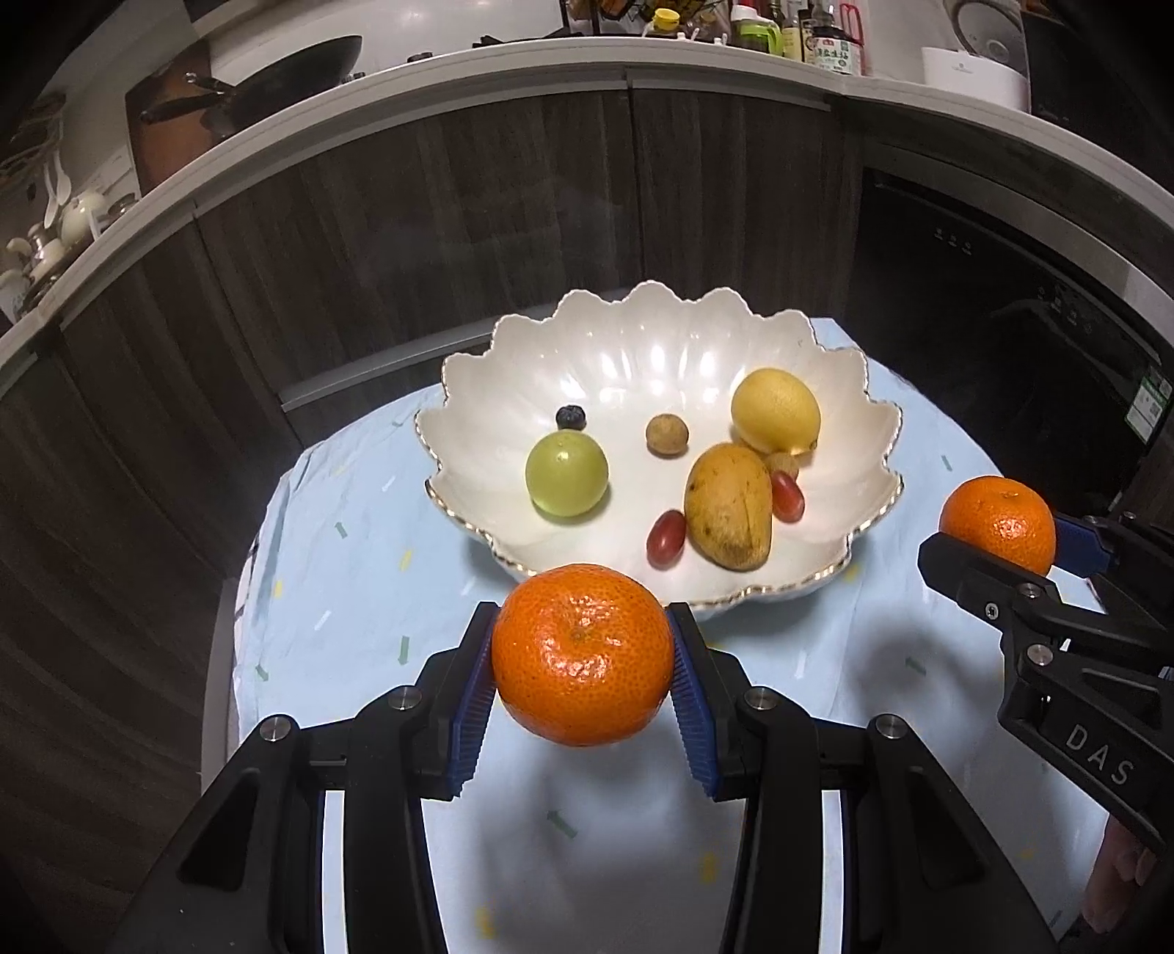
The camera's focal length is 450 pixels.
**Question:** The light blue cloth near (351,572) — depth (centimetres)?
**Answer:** 25.5

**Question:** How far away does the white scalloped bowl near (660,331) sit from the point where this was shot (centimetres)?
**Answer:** 34.2

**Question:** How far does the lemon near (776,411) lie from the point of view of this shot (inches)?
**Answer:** 9.8

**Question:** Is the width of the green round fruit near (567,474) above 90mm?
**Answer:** no

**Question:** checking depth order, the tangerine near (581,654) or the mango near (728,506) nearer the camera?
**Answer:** tangerine

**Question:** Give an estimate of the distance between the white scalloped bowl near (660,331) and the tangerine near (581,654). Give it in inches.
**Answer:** 12.2

